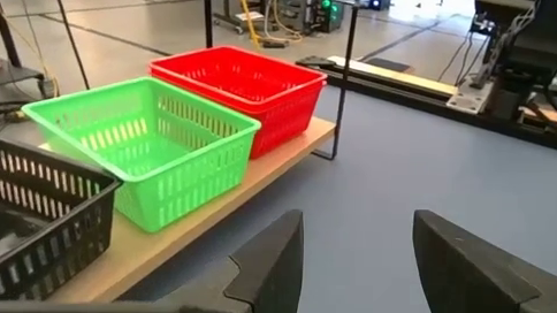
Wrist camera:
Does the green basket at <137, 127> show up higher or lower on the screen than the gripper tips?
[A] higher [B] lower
[A]
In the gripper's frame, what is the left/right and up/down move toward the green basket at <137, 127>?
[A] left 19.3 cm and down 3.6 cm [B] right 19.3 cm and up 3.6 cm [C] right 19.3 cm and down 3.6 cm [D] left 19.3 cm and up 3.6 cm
[A]
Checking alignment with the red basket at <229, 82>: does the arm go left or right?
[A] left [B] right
[A]
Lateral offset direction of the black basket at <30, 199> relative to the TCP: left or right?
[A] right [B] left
[B]
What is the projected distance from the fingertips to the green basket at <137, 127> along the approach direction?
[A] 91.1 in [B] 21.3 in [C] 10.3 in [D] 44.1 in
[C]
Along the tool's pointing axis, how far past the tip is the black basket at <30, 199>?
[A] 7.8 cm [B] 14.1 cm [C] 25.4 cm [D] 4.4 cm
[B]
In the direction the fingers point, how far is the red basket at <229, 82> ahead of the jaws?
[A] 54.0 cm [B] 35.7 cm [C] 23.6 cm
[B]
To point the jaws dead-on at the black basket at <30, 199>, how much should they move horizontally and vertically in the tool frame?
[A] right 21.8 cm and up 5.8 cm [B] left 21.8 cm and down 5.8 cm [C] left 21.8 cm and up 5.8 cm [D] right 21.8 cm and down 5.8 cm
[B]
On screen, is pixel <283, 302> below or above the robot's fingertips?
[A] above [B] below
[B]
